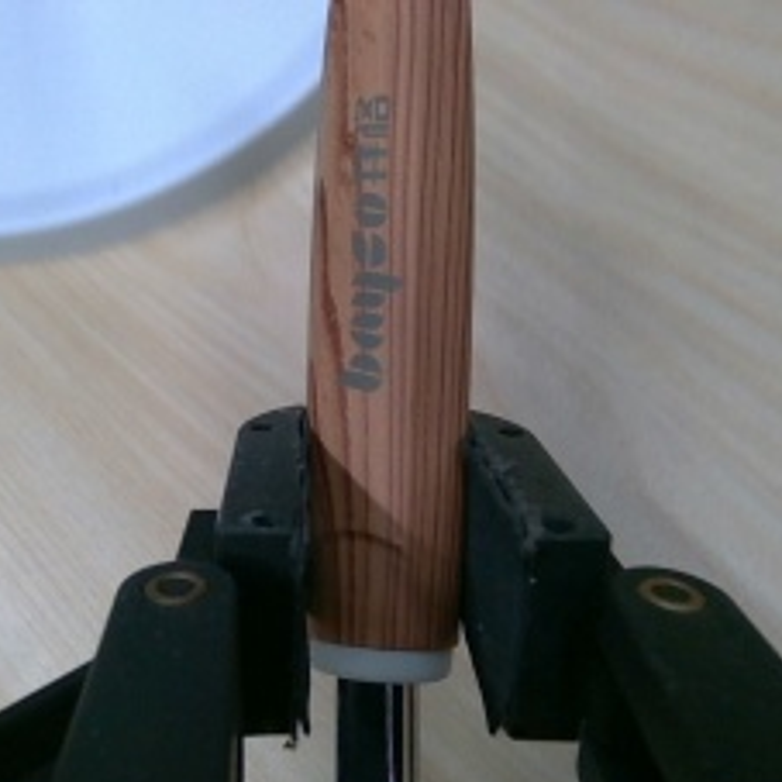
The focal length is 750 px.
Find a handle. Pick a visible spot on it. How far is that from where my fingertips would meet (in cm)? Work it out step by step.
Where the fingertips would meet: pixel (364, 457), depth ≈ 11.2 cm
Handle: pixel (394, 142), depth ≈ 8.8 cm
Forward = object depth - fingertip depth = 8.8 - 11.2 = -2.4 cm
Right of the fingertips ≈ 0.2 cm
Down from the fingertips ≈ -3.8 cm
Distance = √(forward² + right² + down²) = √((-2.4)² + 0.2² + (-3.8)²) = 4.5 cm
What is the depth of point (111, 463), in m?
0.17
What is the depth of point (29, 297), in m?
0.18
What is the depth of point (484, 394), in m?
0.16
